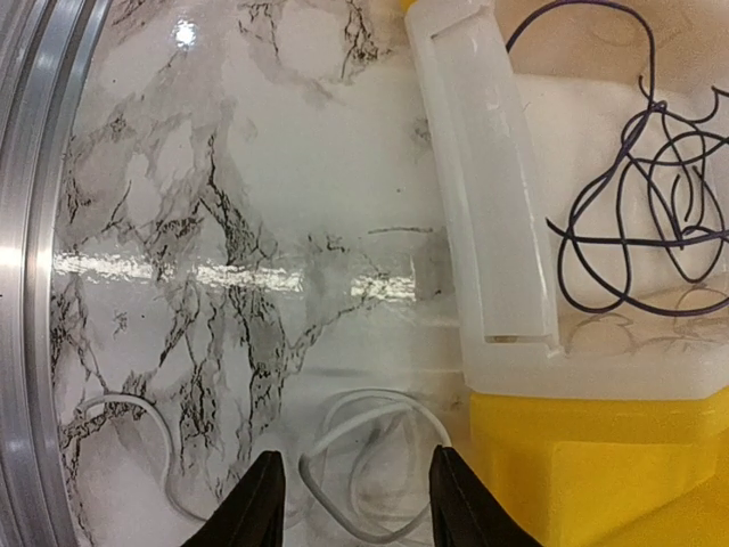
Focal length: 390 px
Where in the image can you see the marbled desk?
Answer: (x=285, y=205)
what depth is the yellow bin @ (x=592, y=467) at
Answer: About 5.3 inches.
